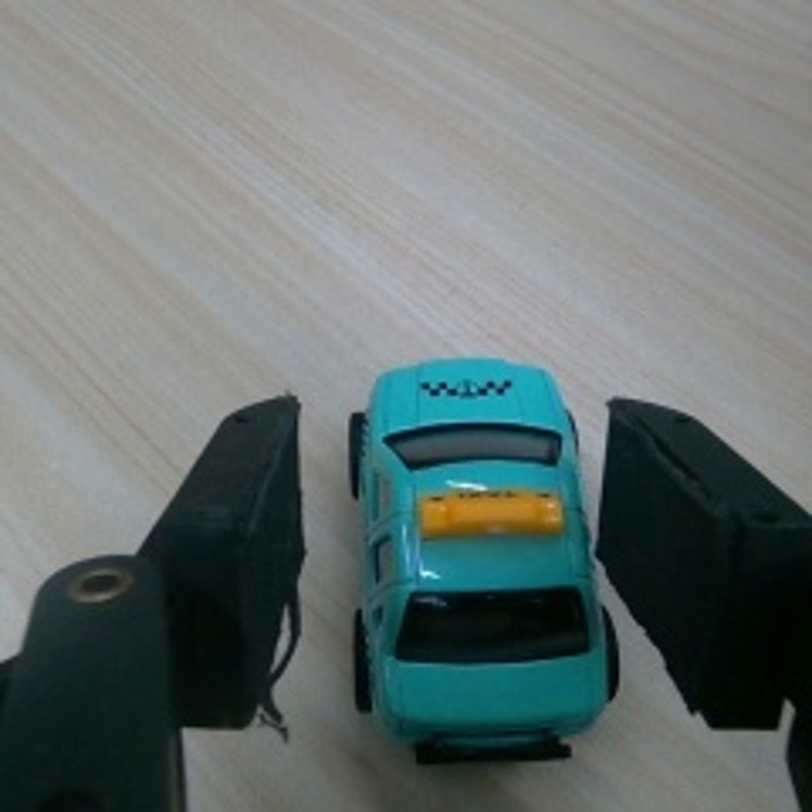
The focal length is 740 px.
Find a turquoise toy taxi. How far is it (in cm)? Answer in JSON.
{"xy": [485, 637], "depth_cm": 10.6}
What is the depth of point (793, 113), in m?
0.192
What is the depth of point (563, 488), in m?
0.091
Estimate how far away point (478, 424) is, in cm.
12.2
